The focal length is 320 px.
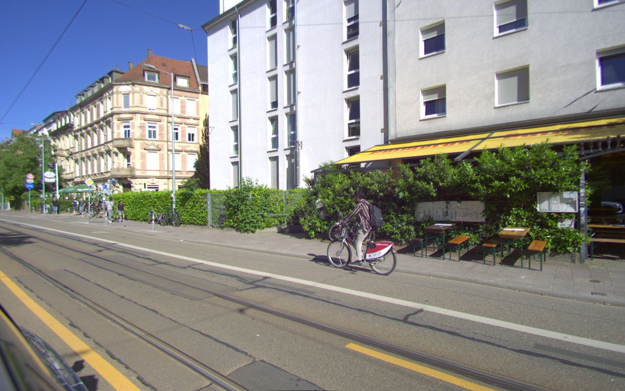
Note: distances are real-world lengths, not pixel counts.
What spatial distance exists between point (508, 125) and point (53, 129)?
72.1m

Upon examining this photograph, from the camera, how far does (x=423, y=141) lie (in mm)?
14095

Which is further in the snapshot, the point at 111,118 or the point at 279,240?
the point at 111,118

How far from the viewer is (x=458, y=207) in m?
8.93

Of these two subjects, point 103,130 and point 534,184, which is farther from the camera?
point 103,130

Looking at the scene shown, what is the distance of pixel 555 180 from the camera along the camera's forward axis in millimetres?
7581

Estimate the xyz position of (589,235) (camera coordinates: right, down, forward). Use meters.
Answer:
(6.18, 0.87, 7.13)

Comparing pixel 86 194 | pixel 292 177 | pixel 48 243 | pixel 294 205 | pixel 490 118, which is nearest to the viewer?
pixel 48 243

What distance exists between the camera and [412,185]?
30.8 ft

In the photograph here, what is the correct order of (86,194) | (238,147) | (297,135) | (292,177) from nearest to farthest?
(292,177) → (297,135) → (238,147) → (86,194)

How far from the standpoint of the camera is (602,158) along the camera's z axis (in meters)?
8.70

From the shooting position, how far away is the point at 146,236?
46.1ft

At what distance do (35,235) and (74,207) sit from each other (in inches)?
906

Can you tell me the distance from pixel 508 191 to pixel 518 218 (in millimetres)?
859

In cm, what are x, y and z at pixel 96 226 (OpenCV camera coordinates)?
(-1282, 188, 1977)

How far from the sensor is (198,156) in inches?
1515

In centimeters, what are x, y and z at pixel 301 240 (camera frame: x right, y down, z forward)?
(-22, 158, 1134)

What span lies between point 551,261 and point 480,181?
7.31 feet

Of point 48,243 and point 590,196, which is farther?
point 48,243

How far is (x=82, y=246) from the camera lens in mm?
10289

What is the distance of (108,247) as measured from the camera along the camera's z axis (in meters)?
9.90

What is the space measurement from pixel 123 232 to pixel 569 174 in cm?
1683

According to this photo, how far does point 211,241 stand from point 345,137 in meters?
9.56
